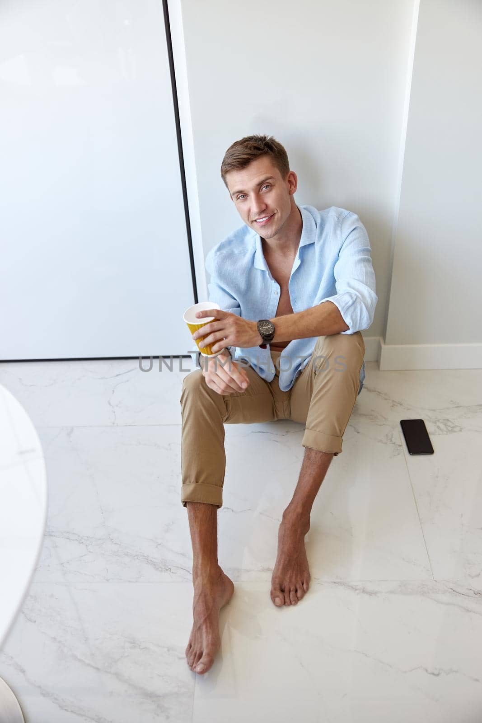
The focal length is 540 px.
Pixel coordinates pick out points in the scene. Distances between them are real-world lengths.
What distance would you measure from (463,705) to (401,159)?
1474 mm

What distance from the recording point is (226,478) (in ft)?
5.49

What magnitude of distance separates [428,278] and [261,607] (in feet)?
4.05

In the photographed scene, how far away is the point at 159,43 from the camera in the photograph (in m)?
1.64

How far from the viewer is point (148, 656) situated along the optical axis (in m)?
1.22

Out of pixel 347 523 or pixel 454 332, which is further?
pixel 454 332

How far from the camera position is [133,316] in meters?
2.20

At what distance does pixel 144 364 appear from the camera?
2277 mm

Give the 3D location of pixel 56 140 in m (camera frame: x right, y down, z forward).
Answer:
(-0.62, -0.75, 1.81)

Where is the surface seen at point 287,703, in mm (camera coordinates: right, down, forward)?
(96, 711, 1118)

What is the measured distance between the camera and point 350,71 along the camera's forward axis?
1593 mm

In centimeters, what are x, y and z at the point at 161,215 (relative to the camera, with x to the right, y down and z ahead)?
(-29, -53, 195)

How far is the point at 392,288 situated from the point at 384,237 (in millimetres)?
181

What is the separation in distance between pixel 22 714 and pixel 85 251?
1476mm

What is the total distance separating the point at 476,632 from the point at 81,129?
1831 millimetres

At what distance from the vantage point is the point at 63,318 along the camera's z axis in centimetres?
222

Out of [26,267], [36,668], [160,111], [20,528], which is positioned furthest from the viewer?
[26,267]

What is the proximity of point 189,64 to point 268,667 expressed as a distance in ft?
5.30

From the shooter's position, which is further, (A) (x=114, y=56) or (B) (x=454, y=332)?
(B) (x=454, y=332)

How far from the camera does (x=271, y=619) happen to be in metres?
1.27

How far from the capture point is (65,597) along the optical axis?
1.35m

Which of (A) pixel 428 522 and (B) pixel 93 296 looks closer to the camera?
(A) pixel 428 522

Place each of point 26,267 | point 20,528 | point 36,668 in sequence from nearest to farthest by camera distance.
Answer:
point 20,528 → point 36,668 → point 26,267
